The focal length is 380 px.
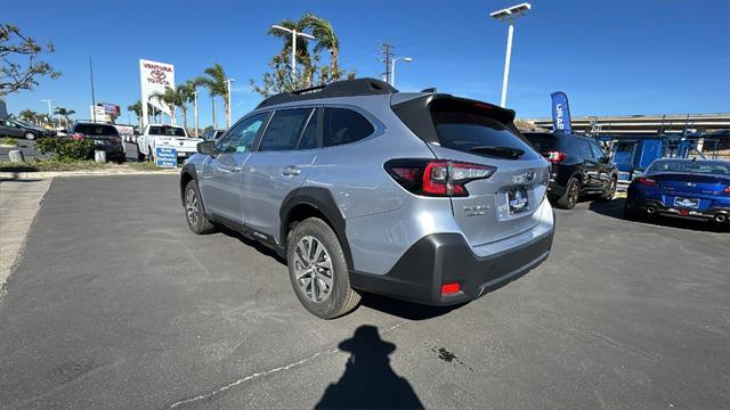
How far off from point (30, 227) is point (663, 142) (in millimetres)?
23137

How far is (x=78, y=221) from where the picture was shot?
19.6 feet

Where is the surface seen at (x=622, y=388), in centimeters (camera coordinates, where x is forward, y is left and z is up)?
(234, -159, -114)

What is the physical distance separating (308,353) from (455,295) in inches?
42.5

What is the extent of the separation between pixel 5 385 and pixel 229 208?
93.6 inches

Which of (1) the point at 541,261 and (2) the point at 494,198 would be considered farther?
(1) the point at 541,261

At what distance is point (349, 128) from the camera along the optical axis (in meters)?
2.91

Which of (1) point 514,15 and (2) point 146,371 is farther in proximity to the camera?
(1) point 514,15

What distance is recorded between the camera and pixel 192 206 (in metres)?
5.45

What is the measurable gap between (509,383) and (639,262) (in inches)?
146

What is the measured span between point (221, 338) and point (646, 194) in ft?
25.2

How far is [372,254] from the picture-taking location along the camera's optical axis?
2.52 meters

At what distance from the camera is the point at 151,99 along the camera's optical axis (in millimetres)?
42406

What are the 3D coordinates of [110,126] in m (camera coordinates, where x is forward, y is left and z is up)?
(16.12, 10.86, 3.33)

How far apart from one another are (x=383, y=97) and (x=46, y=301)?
3297 millimetres

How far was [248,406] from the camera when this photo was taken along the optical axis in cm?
209

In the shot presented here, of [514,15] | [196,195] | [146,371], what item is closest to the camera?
[146,371]

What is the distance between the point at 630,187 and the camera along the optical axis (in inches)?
297

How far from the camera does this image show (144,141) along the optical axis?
16.7 metres

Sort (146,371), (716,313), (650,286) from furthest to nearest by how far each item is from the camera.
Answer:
(650,286) > (716,313) > (146,371)

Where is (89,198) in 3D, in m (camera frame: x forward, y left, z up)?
(7.96, 5.79, 0.13)

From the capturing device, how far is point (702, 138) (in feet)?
55.5
